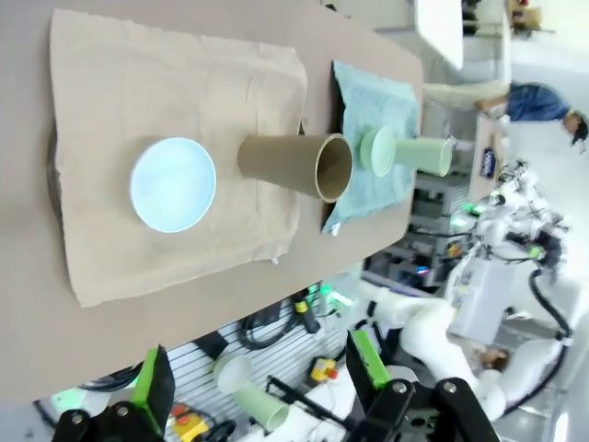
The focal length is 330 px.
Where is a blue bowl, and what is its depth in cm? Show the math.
Position in the image: (172, 185)
Edges: (172, 138), (172, 232)
Apparent size = 232 - 138 = 94 px
Real size: about 11.5 cm
Distance from the camera = focal length * real size / apparent size = 330 * 11.5 / 94 = 40.4 cm
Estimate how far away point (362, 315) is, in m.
1.038
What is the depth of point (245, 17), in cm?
44.7
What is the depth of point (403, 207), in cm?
103.8
